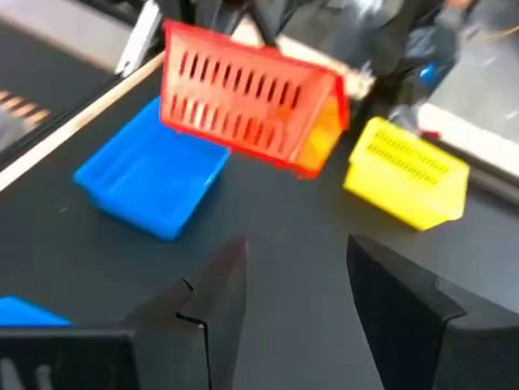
Q: If I flick the blue basket at (147,178) sideways toward whichever left-or-right border of the image is farthest, does it go left or right?
A: right
Q: If I flick the blue basket at (147,178) sideways toward whichever left-or-right border of the image is closest, does it go left or right?
A: left
